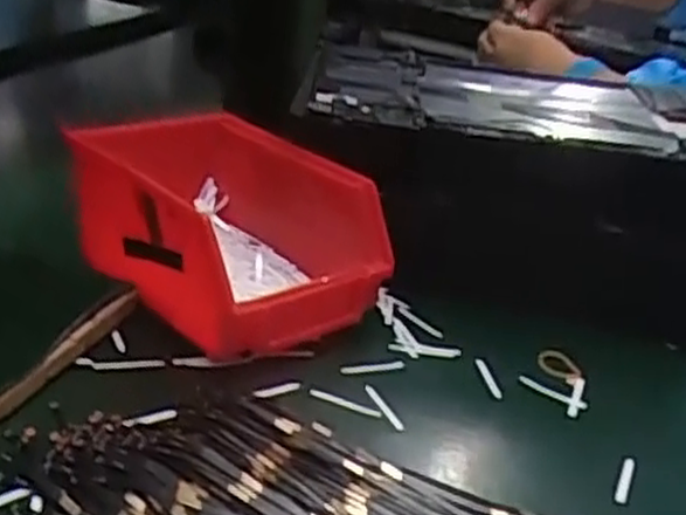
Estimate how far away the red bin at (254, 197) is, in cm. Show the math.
Endpoints: (78, 234), (389, 234)
Real span ~ 15.7 cm
Span in the image = 389 - 78 = 311 px
Focal length ~ 890 px
Distance from the camera = focal length * real span / span in the image = 890 * 15.7 / 311 = 44.9 cm
